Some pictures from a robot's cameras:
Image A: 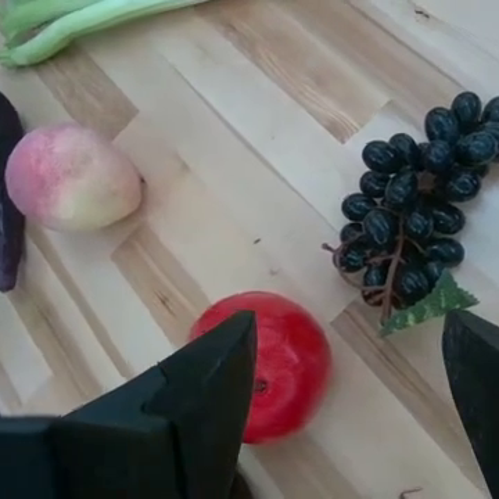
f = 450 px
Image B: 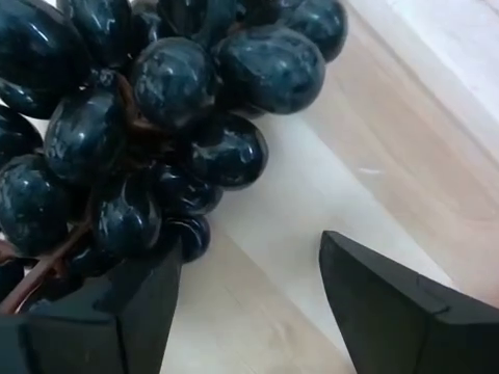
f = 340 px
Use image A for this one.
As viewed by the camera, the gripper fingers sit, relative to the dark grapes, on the left.
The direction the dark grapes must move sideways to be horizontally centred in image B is right.
